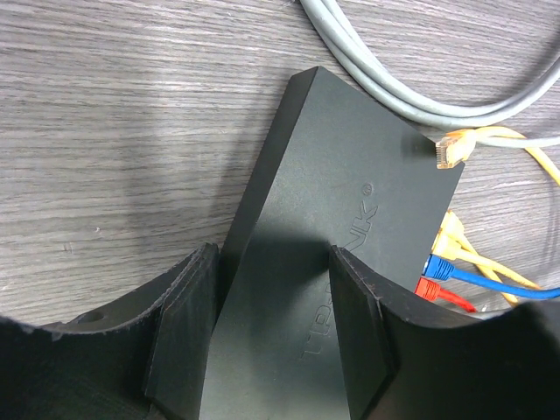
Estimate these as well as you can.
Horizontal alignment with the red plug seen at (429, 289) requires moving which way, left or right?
right

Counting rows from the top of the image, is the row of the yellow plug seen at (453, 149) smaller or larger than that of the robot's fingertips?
smaller

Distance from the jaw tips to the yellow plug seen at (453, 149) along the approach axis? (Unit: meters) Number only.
0.039

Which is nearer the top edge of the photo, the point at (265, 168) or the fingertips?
the point at (265, 168)

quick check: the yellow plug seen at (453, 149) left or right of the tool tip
right

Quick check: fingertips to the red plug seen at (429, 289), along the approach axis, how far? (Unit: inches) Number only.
0.3

